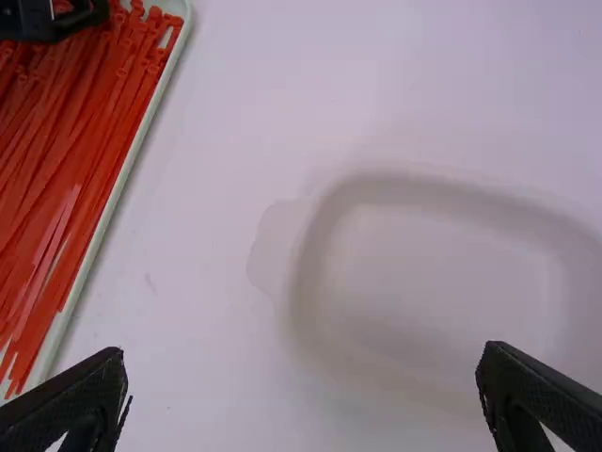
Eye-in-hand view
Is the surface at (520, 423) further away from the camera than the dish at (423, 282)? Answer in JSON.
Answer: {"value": false}
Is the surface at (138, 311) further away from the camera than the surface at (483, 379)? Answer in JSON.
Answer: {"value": true}
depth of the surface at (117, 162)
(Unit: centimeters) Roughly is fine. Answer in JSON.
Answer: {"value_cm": 30}
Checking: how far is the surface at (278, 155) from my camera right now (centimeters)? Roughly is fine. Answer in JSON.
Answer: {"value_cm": 29}
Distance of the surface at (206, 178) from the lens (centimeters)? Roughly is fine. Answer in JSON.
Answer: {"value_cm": 29}
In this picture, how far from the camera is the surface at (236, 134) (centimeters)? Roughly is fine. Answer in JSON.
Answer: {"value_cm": 30}
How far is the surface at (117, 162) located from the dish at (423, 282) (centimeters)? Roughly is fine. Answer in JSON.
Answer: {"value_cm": 25}
